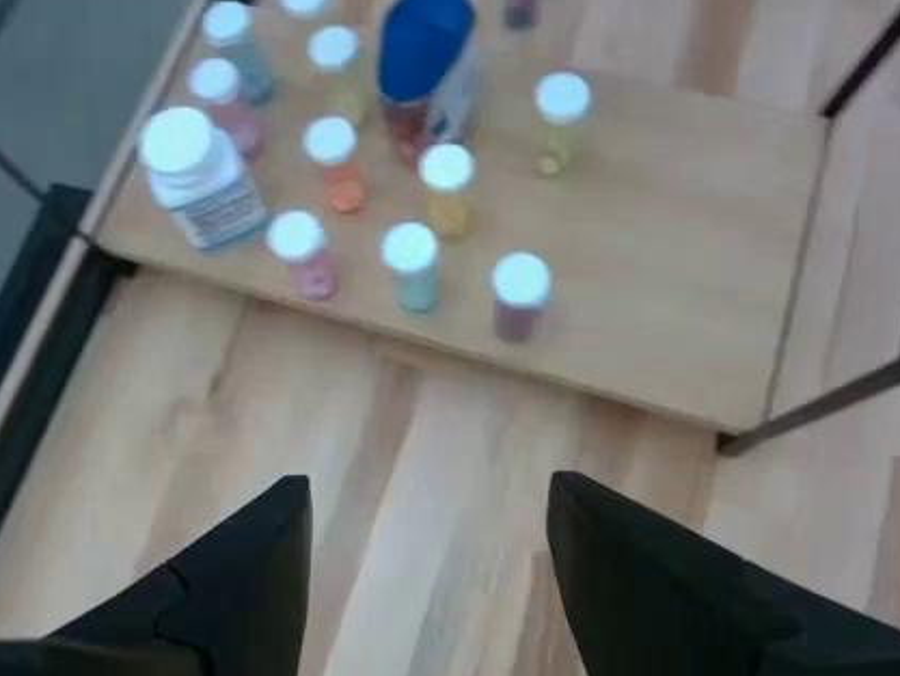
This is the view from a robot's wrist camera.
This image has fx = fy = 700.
Question: To narrow the gap to the bottle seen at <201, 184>, which vertical direction should the gripper move in the picture?
Answer: up

Question: To land on the pink vial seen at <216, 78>, should the bottle move up or down on screen?
Answer: up

Question: Toward the white cap seen at <562, 89>, how far does the bottle seen at <201, 184> need to go in each camera direction: left/right, up/down, forward/back? Use centimetres. Positive means left and down and forward.
Answer: (-18.7, -4.6, -0.9)

Question: Relative to the gripper, is the pink vial on the right or the left in this photo?
Answer: left

